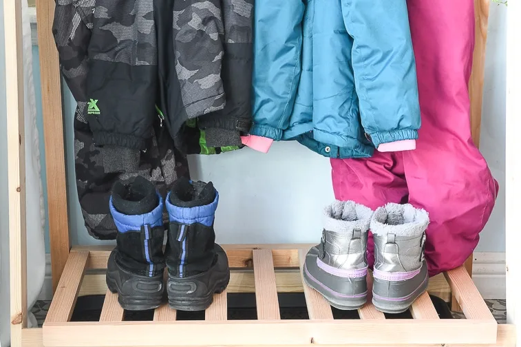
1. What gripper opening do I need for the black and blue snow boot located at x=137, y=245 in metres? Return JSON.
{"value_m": 0.09}
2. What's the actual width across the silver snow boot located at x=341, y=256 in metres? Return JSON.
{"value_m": 0.10}
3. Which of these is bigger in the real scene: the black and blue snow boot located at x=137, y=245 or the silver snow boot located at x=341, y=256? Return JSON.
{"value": "black and blue snow boot"}
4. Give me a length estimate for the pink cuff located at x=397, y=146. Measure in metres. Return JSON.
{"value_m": 0.06}
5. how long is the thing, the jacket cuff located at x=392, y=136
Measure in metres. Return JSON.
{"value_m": 0.08}
